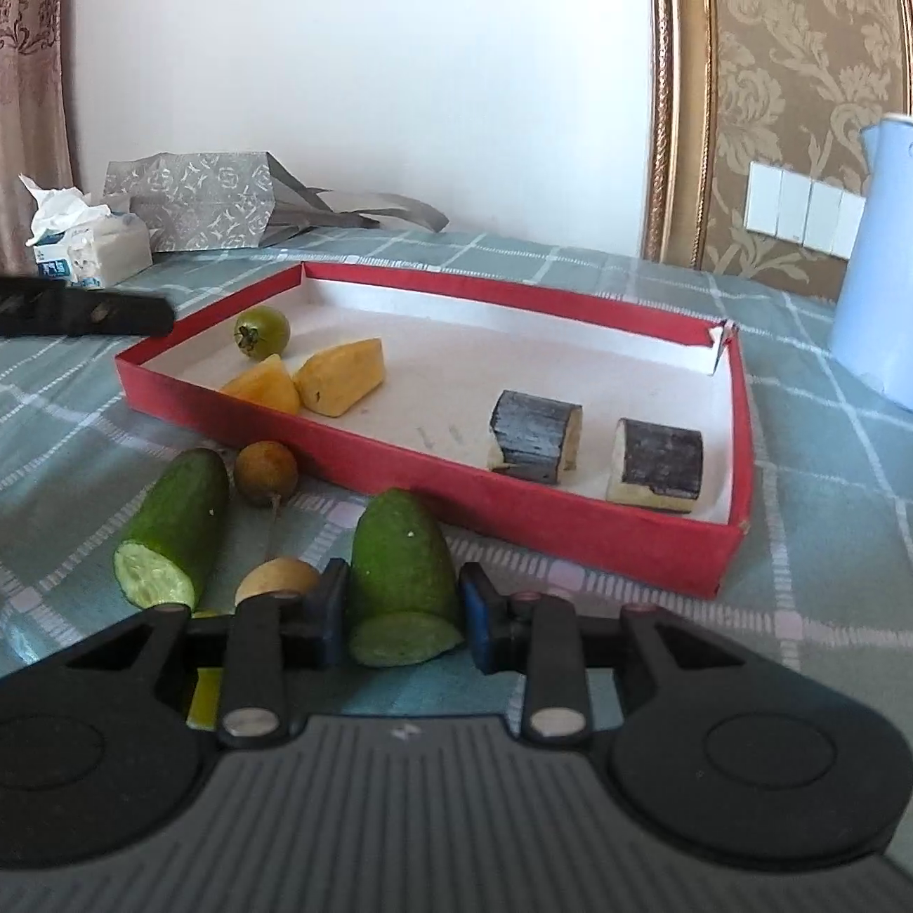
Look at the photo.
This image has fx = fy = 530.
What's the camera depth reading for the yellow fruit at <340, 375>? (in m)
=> The camera is 0.254 m from the yellow fruit at <340, 375>.
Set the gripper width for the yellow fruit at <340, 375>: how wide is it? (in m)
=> It's about 0.030 m across.
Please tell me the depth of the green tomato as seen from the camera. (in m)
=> That's 0.300 m.
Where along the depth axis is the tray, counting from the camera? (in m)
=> Around 0.330 m.
